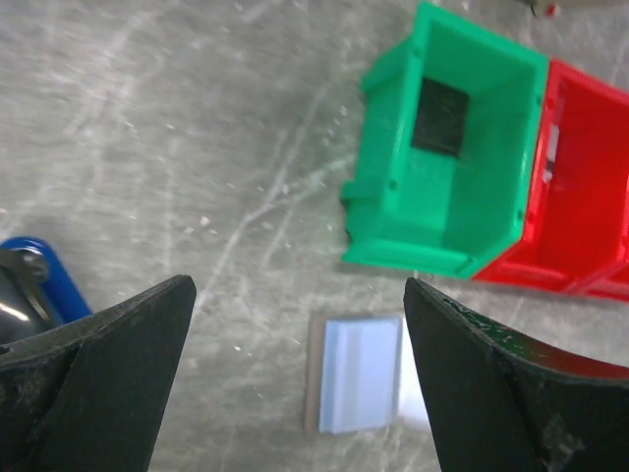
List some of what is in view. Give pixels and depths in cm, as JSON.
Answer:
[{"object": "black card", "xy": [440, 116], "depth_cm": 34.4}]

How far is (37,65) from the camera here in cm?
24.7

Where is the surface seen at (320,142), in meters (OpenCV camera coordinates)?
(0.006, -0.079, 0.315)

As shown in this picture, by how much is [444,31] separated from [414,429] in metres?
0.338

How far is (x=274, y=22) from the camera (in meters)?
0.297

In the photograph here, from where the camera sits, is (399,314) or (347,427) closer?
(347,427)

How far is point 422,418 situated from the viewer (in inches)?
13.69

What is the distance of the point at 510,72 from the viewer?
11.92 inches

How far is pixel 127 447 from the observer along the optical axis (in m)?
0.103

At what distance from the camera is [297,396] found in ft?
1.053

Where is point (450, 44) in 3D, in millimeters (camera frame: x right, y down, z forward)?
(100, -142, 279)

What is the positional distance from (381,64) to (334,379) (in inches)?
10.01

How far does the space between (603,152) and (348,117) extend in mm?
252

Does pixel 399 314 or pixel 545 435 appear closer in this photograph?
pixel 545 435

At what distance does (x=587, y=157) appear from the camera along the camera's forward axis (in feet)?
1.236

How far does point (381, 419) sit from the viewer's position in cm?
33.5

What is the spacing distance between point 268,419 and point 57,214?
0.220m

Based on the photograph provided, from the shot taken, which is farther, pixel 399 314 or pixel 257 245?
pixel 399 314
